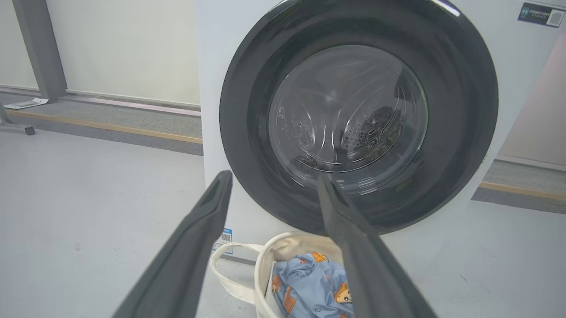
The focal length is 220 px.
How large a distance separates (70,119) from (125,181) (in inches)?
28.44

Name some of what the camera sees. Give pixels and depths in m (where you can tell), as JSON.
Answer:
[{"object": "clothes", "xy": [309, 287], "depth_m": 0.411}, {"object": "grey post", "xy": [40, 49]}, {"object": "door", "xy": [358, 115], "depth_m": 0.443}]

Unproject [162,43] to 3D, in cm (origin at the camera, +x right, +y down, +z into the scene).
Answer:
(-72.7, -66.9, 128.9)

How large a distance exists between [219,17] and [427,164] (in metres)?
0.461

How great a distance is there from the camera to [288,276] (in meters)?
0.467

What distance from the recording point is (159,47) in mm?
1298

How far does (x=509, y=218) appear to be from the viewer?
99.7cm

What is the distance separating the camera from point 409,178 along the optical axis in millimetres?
436

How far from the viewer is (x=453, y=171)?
39.6 centimetres

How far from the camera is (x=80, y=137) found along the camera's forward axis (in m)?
1.346

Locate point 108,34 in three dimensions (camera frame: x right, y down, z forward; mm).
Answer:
(-1074, -745, 1291)

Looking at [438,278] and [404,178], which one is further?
[438,278]

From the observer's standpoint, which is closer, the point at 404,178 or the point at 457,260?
the point at 404,178

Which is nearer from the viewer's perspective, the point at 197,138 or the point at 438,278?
the point at 438,278

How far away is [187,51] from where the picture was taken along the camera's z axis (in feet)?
4.255

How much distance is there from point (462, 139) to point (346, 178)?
0.746 feet

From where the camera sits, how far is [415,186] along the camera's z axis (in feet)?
1.421

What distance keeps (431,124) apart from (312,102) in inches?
8.65
